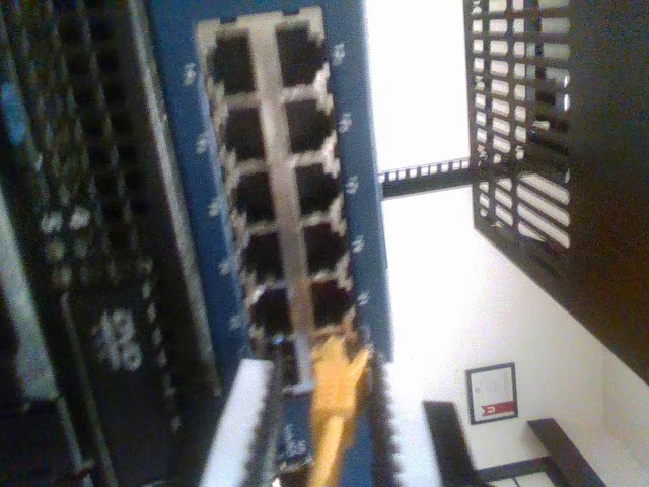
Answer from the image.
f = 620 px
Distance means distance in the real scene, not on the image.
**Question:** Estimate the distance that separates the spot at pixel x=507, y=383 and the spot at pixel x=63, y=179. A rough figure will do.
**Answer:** 2.72 metres

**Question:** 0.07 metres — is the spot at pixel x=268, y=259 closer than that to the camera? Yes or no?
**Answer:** no

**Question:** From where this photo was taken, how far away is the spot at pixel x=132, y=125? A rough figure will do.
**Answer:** 0.12 metres

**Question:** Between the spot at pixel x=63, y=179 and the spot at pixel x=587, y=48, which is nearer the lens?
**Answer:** the spot at pixel x=63, y=179

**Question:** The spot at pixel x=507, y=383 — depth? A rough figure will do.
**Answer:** 2.65 metres

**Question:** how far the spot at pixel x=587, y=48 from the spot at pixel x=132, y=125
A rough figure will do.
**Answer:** 0.29 metres

